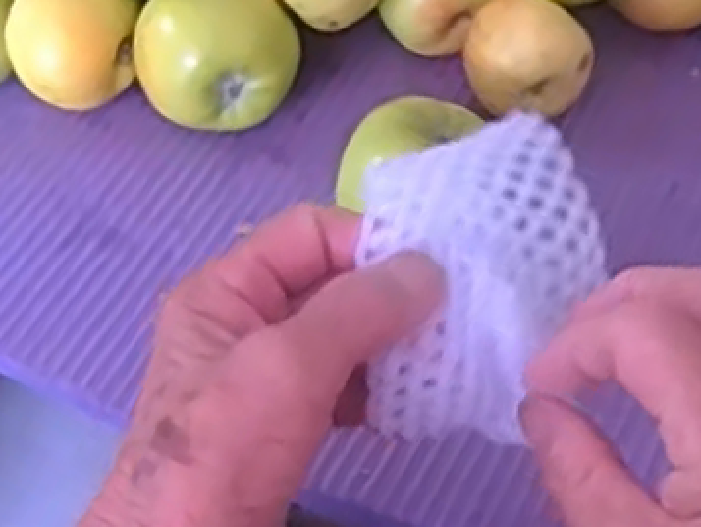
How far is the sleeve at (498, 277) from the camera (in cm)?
32.4
